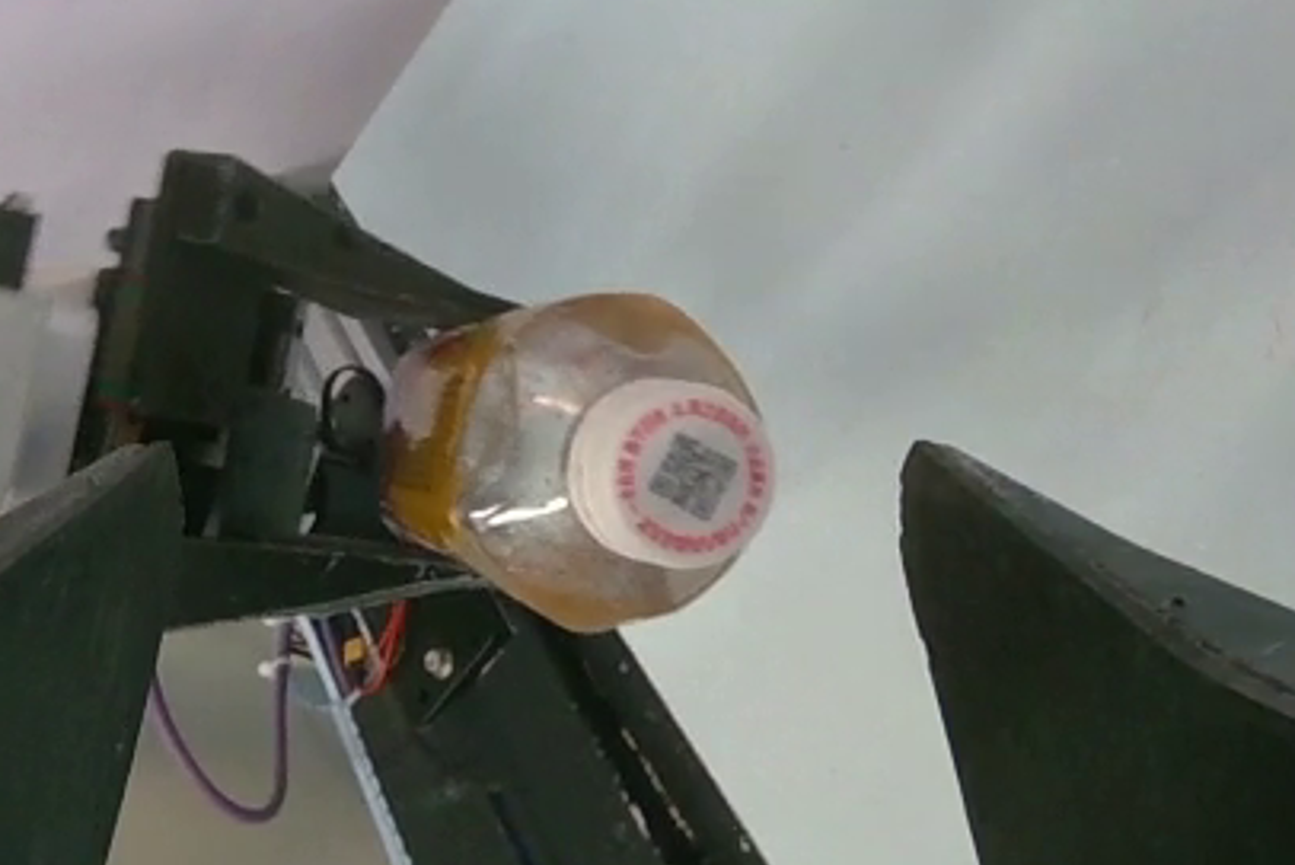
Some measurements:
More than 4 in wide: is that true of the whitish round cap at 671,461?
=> no
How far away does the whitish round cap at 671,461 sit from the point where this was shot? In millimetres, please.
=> 207 mm
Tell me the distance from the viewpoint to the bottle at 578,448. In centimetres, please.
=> 21.0 cm
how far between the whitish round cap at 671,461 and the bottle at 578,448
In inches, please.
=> 0.6 in
